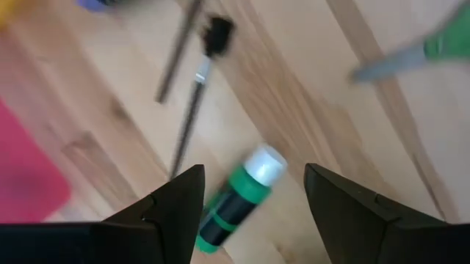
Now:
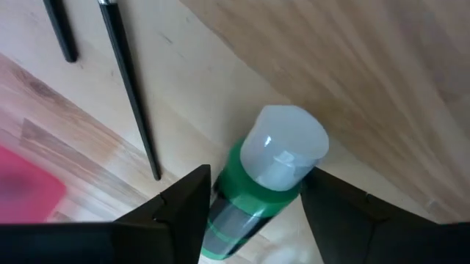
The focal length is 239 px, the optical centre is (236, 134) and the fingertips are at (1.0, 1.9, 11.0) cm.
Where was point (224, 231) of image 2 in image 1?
[223, 217]
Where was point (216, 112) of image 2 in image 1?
[227, 146]
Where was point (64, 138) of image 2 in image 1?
[110, 151]
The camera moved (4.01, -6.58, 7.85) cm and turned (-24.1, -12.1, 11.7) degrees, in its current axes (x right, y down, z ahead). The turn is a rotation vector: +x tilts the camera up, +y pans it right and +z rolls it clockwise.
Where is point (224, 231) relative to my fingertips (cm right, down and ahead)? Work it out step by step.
Match in image 1: (223, 217)
Lens distortion: small
Corrected for the turn = (223, 217) rotated by (24.1, 12.1, -11.7) degrees = (280, 110)
Disparity in y = 110 - 231 = -121 px
Pixels from centre = 110 - 134 = -24 px
Depth = (focal length * move down - pixels from centre * move ahead) / disparity = (239 * (-6.58) - (-24) * 7.85) / (-121) = (-1572.62 - (-188.4)) / (-121) = -1384.22 / (-121) = 11.4 cm
Right of the camera = (x - centre x) * depth / focal length = (224 - 236) * 11.4 / 239 = -0.6 cm
Down from the camera = (y - centre y) * depth / focal length = (231 - 134) * 11.4 / 239 = 4.6 cm
From the fingertips = (right, down, depth) - fingertips = (-0.6, 4.6, 11.4) - (1.0, 1.9, 11.0) = (-1.6, 2.7, 0.4) cm
Between the fingers? no
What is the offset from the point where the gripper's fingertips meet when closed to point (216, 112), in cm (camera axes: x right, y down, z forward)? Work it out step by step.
Match in image 1: (227, 146)
Lens distortion: small
Corrected for the turn = (227, 146) rotated by (24.1, 12.1, -11.7) degrees = (271, 37)
Disparity in y = 37 - 112 = -75 px
Pixels from centre = 37 - 134 = -97 px
Depth = (focal length * move down - pixels from centre * move ahead) / disparity = (239 * (-6.58) - (-97) * 7.85) / (-75) = (-1572.62 - (-761.45)) / (-75) = -811.17 / (-75) = 10.8 cm
Right of the camera = (x - centre x) * depth / focal length = (216 - 236) * 10.8 / 239 = -0.9 cm
Down from the camera = (y - centre y) * depth / focal length = (112 - 134) * 10.8 / 239 = -1.0 cm
From the fingertips = (right, down, depth) - fingertips = (-0.9, -1.0, 10.8) - (1.0, 1.9, 11.0) = (-1.9, -2.9, -0.2) cm
Between the fingers? no
